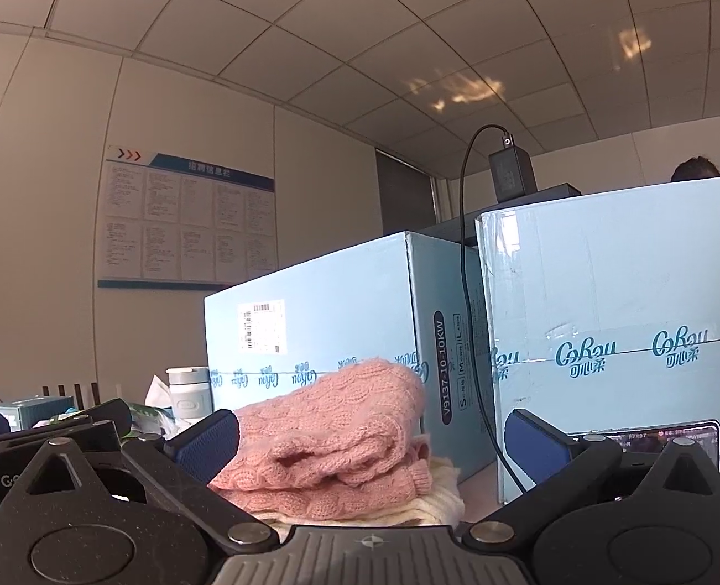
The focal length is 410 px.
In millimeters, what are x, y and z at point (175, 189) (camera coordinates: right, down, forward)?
(-1050, -597, 2147)

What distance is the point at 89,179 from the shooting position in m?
1.758

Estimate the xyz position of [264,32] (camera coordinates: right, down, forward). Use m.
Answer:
(-0.561, -1.515, 2.019)

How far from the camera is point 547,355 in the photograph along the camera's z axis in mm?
329

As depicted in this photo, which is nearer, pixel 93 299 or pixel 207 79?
pixel 93 299

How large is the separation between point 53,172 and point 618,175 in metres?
4.297

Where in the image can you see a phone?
[660,438]

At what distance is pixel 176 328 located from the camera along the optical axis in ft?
6.719

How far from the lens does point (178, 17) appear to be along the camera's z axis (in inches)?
68.53

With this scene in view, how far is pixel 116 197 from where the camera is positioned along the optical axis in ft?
6.151

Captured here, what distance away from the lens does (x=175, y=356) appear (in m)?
2.015

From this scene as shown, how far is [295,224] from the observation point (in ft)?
9.157

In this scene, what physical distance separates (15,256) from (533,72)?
332.7 centimetres

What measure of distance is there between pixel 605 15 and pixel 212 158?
259.9cm

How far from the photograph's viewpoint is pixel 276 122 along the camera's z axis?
2782 millimetres

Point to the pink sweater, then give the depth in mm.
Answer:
(339,433), 267 mm

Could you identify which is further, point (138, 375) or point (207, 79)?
point (207, 79)

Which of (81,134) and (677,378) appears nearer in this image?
(677,378)

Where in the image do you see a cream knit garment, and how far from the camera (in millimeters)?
[428,502], 253 millimeters

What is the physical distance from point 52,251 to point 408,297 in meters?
1.935
